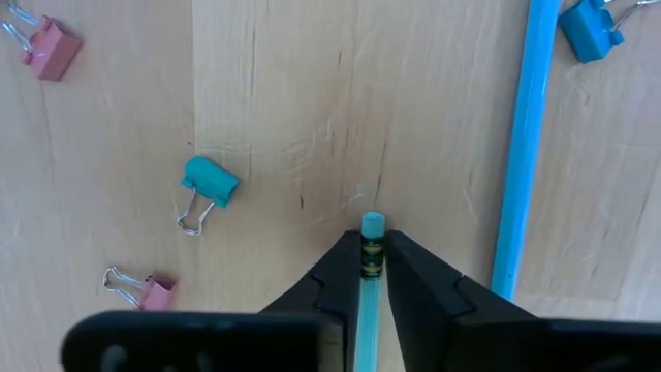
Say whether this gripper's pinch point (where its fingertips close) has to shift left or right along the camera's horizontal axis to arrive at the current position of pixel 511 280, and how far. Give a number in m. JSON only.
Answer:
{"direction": "right", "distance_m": 0.040}

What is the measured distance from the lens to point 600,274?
3.64 inches

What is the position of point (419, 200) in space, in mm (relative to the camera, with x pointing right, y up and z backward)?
(23, -3, -87)

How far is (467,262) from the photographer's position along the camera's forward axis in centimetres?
9.2

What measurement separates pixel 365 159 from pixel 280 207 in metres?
0.03

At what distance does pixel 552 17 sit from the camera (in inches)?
3.13

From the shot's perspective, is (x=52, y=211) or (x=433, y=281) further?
(x=52, y=211)

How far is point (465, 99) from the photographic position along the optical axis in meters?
0.08

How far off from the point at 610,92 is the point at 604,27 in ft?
0.05

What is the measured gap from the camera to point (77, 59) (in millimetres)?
84

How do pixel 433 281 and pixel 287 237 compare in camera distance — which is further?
pixel 287 237

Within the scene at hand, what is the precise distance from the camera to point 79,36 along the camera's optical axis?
83 millimetres

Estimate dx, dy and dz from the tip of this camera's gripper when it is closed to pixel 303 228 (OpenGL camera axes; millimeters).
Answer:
(-18, 8, 18)

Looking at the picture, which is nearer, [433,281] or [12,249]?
[433,281]

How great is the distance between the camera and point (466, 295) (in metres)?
0.07

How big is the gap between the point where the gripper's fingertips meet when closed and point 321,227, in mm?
25

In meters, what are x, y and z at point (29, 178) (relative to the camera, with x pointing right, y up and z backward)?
(-0.084, 0.003, -0.092)

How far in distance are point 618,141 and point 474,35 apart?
0.05m

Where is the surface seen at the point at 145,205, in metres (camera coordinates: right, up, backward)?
(-0.053, -0.005, -0.093)

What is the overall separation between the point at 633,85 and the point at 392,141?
6.2 centimetres

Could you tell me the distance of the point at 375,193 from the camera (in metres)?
0.09

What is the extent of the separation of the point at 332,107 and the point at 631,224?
0.285 ft

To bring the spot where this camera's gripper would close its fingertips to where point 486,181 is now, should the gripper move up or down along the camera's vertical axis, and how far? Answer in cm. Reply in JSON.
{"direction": "up", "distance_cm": 2.1}

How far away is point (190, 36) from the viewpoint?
0.270 feet
